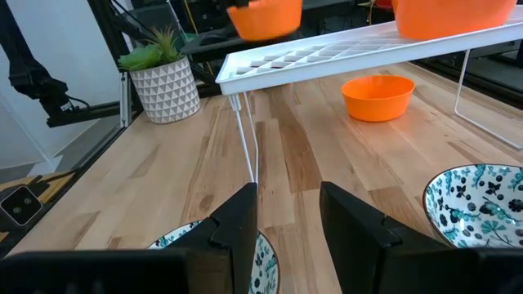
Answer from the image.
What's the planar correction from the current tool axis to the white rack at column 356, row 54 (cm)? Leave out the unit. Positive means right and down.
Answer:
(7.7, -5.1)
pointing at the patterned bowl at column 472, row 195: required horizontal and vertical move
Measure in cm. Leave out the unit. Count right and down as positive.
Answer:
(17.4, 6.7)
